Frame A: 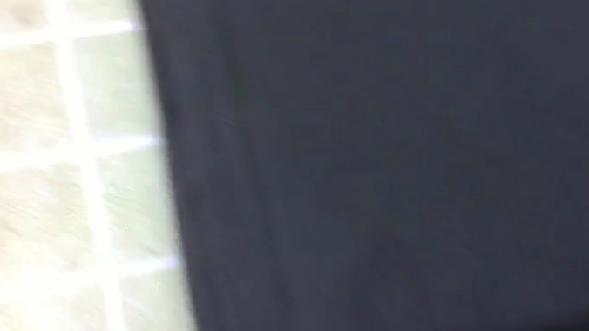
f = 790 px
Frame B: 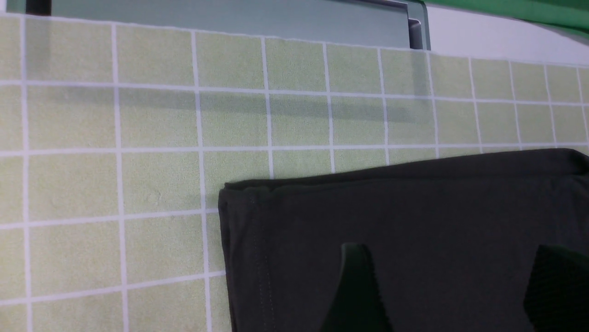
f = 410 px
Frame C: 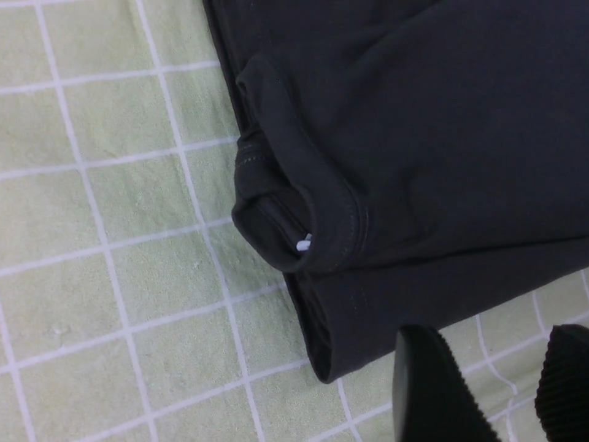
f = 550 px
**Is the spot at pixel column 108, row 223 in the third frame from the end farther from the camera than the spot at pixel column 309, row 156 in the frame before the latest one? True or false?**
False

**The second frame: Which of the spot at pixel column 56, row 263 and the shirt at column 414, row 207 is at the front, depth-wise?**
The spot at pixel column 56, row 263

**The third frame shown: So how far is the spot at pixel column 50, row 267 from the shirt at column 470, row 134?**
22.8 cm

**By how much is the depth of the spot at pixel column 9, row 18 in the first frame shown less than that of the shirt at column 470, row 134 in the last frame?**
6.3 cm

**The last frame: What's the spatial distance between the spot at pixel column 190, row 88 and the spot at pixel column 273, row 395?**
15.9 cm

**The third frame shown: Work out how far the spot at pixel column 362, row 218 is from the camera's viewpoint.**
24.2 cm

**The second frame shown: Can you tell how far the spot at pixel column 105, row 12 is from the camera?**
24.9 cm

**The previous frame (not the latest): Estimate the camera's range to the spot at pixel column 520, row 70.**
38.6 cm

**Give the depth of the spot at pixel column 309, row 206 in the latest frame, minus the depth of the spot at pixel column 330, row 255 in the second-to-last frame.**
-4.5 cm

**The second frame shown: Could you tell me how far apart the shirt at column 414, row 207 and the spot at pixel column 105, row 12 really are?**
24.5 cm

